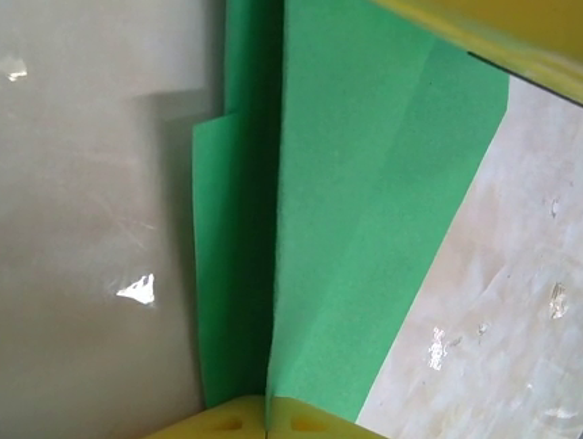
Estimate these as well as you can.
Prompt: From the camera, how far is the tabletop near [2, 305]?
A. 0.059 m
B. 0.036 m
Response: A

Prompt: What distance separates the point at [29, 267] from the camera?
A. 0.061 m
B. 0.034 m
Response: A

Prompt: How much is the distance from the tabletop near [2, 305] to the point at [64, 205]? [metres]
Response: 0.014 m

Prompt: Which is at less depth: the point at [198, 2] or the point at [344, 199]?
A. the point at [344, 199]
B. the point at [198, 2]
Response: B

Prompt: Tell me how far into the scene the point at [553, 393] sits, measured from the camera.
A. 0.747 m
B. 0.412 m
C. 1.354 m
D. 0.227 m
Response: D

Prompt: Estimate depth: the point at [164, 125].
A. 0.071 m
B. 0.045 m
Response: A

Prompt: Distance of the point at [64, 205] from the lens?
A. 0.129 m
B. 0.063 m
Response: B

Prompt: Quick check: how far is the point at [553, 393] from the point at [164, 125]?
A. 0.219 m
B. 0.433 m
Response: A

